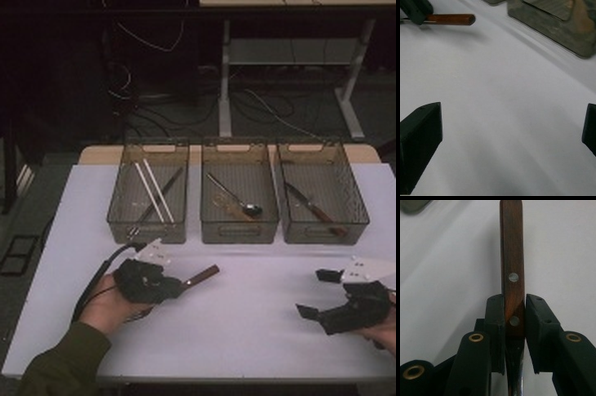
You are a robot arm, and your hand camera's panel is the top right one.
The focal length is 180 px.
I'd like the distance from the camera to the white table located at (493,81). Reply in plain English.

It's about 19.1 centimetres away.

Depth estimate for pixel (497,67), please. Reply in plain English.

Estimated at 20.5 centimetres.

Do you think pixel (516,13) or pixel (426,88) is closer to the camera? Reply in plain English.

Looks like pixel (426,88).

Along the viewing direction, how far away is pixel (481,94)? Reply in plain English.

Approximately 18.2 centimetres.

Tell me how far it is between pixel (481,94) and pixel (459,109). Reply in plain English.

Looks like 2.7 centimetres.

